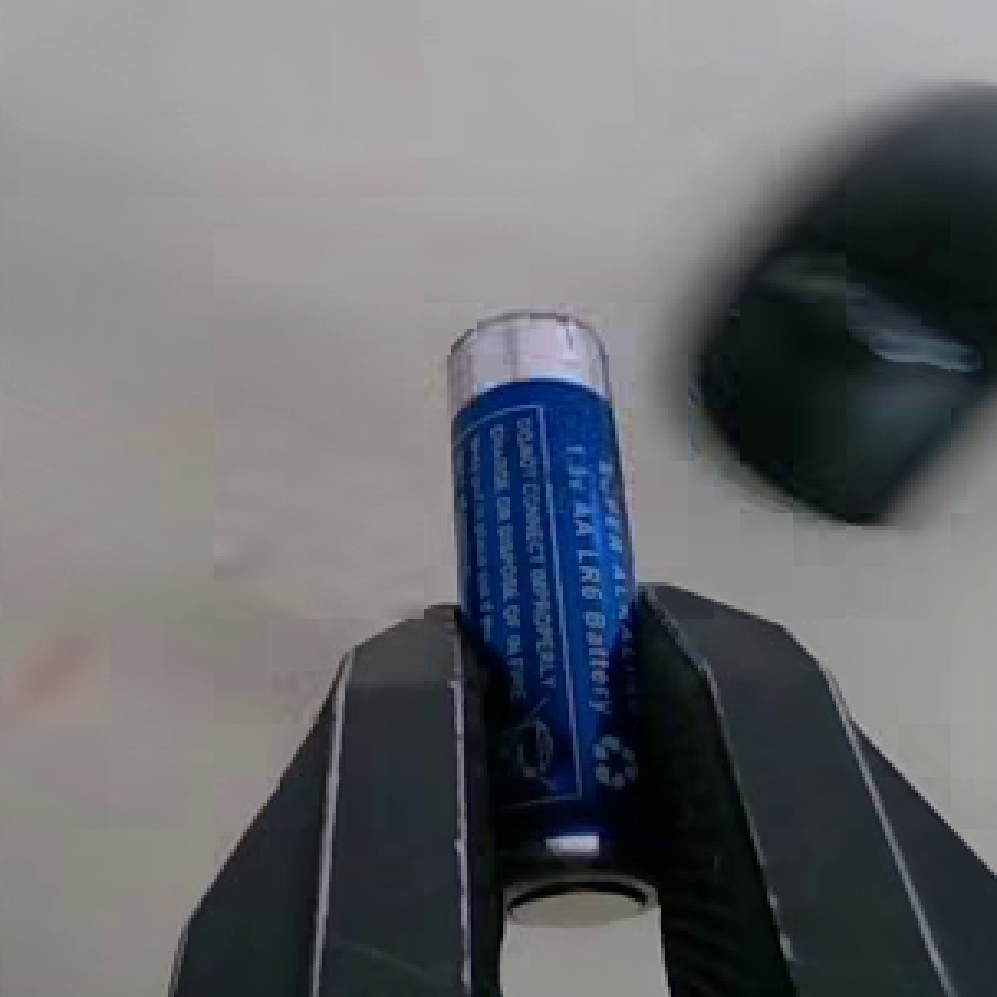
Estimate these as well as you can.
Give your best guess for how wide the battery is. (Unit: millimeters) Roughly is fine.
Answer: 12 millimetres.
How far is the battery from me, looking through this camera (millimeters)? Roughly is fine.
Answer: 99 millimetres.
